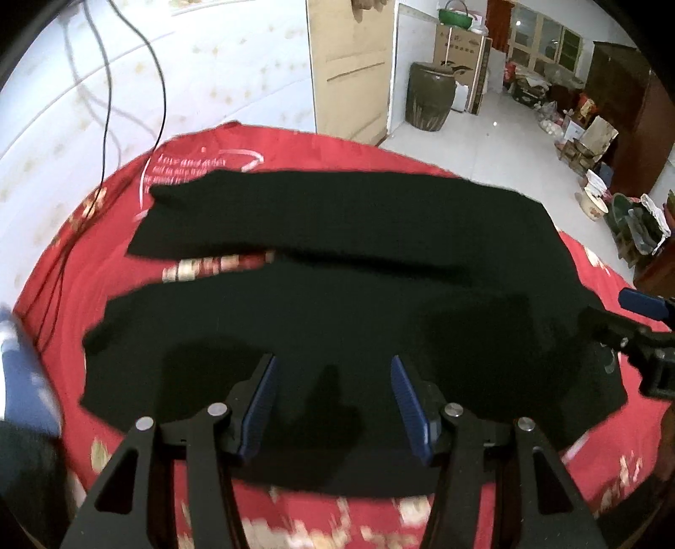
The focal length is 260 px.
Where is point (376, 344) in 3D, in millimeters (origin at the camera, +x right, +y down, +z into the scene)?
(33, 42, 194)

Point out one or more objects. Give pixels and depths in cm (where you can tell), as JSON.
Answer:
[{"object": "dark ceramic jar", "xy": [430, 97], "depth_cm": 127.8}, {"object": "wooden door", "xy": [350, 63]}, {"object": "red flowered bedspread", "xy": [101, 254]}]

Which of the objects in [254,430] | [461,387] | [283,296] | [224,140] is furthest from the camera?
[224,140]

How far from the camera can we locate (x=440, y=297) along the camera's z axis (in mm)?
209

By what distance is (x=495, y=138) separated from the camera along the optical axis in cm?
159.1

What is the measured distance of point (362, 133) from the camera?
1.17 metres

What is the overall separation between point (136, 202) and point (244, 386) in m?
0.38

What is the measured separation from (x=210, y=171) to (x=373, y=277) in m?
0.27

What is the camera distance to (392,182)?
294mm

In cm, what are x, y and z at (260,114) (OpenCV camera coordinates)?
(-18.9, -45.6, 54.3)

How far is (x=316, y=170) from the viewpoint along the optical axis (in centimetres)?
31.1

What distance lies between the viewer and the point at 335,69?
27.43 inches

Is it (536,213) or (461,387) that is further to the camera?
(536,213)

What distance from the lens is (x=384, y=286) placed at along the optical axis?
216 millimetres

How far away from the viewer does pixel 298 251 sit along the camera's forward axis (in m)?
0.23

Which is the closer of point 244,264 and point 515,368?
point 515,368

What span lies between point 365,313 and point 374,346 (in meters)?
0.03

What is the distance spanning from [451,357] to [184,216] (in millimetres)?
319
